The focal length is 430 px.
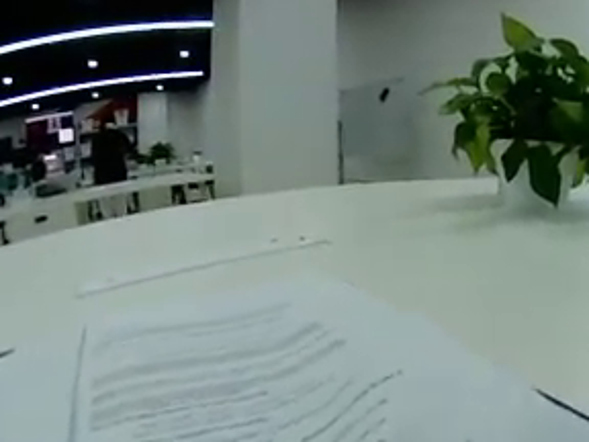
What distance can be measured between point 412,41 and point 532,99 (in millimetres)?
2928

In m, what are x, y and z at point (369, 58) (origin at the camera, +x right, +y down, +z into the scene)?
(0.599, -1.503, 3.709)

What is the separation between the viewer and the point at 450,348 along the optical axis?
0.19m

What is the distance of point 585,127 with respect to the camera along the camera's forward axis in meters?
0.53

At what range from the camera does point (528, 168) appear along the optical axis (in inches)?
24.49

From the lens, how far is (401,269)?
14.68 inches

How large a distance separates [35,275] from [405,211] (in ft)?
1.87

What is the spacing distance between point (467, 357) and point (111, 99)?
23.750 ft

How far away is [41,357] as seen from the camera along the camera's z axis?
9.28 inches

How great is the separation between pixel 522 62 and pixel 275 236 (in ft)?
1.71

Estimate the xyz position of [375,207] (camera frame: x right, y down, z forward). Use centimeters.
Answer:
(14.2, -2.5, 75.8)

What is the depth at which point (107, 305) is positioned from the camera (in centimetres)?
34.8

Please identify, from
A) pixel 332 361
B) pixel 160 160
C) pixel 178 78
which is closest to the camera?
pixel 332 361

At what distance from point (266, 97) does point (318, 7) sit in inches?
30.53

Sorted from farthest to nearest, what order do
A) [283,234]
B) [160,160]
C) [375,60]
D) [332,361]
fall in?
[160,160] > [375,60] > [283,234] > [332,361]

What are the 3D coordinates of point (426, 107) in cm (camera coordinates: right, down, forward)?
(92.4, -86.7, 301.3)

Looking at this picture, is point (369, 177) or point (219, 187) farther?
point (369, 177)

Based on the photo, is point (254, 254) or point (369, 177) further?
point (369, 177)

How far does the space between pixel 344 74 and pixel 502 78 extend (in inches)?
140.34

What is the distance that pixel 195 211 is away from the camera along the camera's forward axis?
872 mm

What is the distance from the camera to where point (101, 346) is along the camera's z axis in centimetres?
24.1

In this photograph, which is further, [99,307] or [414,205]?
[414,205]

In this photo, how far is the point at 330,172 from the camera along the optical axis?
10.143 feet
